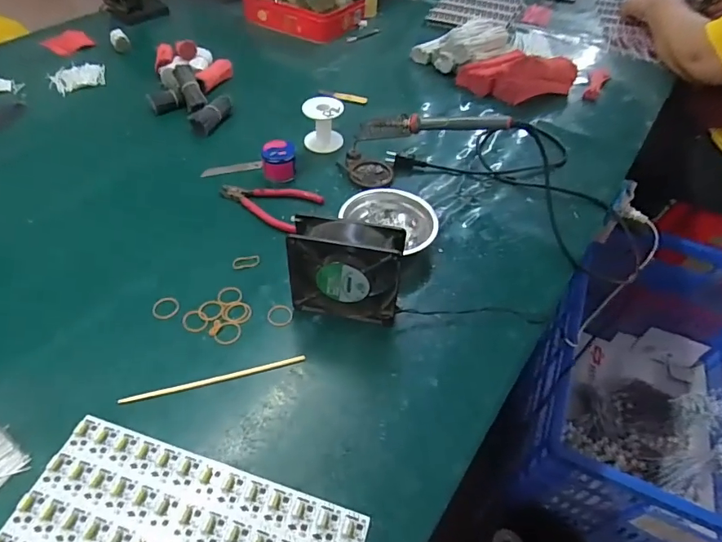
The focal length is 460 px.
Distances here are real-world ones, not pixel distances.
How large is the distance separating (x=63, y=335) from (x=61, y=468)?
14.8 cm

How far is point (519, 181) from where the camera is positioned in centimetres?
72.8

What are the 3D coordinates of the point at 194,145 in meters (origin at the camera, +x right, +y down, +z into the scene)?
(-0.293, -0.220, 0.786)

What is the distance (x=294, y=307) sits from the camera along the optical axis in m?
0.542

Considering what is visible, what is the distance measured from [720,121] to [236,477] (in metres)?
1.258

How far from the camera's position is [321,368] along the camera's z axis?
0.497 meters

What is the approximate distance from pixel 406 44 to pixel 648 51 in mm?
547

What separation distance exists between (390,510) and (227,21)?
1.127m

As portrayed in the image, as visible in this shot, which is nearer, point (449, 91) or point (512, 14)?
point (449, 91)

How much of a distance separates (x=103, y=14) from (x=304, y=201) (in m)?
0.831

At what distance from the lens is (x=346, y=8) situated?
1.022 meters

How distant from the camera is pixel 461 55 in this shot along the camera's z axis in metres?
0.911

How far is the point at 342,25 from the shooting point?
3.379 ft

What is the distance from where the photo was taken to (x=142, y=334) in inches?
19.67

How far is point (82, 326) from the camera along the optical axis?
1.630 ft

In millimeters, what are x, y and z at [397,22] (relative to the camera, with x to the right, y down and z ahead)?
(89, -615, 1139)

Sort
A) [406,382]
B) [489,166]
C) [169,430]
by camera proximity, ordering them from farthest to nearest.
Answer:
[489,166]
[406,382]
[169,430]

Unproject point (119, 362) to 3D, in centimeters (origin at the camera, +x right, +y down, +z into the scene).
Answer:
(-25.8, 9.8, 47.3)

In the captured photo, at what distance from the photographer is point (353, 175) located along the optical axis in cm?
71.1

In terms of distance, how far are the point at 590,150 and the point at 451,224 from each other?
1.045 feet

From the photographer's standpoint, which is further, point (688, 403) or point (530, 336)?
point (688, 403)

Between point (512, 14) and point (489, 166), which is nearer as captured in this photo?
point (489, 166)

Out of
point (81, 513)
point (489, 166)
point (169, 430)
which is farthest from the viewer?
point (489, 166)
